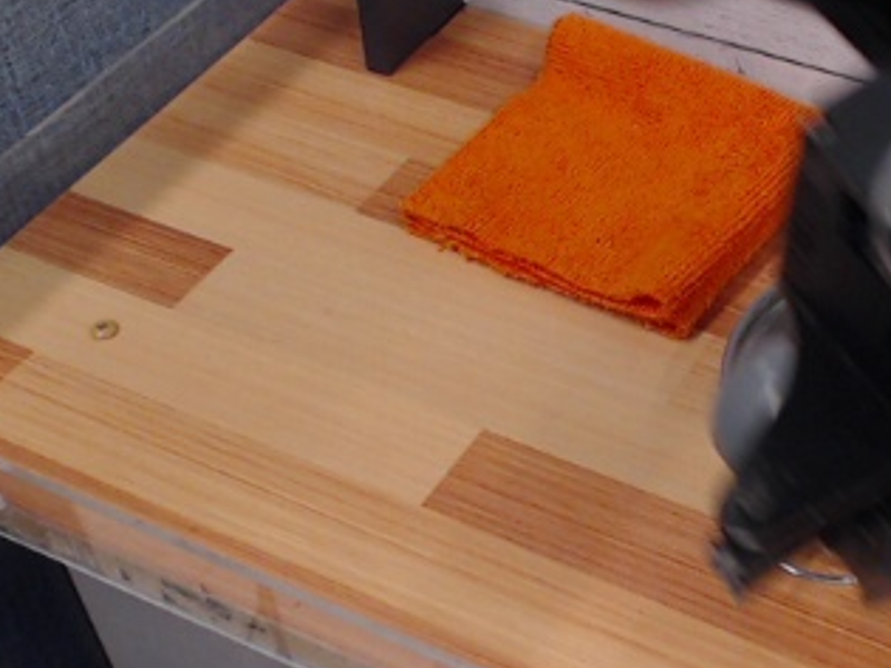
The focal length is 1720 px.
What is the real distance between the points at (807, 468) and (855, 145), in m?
0.06
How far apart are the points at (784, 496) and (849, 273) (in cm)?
3.9
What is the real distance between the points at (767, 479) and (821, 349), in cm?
2.7
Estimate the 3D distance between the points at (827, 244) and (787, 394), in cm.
2.8
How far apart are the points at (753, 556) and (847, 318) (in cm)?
4.5
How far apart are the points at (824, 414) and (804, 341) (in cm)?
1.5
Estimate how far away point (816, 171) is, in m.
0.28
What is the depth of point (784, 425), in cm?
29.5
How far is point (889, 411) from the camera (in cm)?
29.7
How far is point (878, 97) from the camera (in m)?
0.28
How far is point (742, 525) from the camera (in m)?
0.29
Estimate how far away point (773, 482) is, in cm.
29.0
